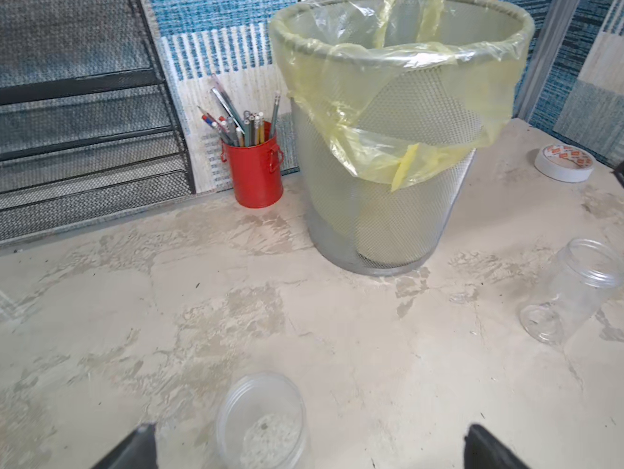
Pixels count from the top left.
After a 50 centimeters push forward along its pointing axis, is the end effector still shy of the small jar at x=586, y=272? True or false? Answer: false
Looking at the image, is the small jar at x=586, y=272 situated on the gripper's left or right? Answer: right
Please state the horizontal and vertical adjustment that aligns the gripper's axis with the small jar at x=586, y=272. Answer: right: 26.9 centimeters / down: 8.6 centimeters
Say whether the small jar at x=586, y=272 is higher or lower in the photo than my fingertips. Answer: higher
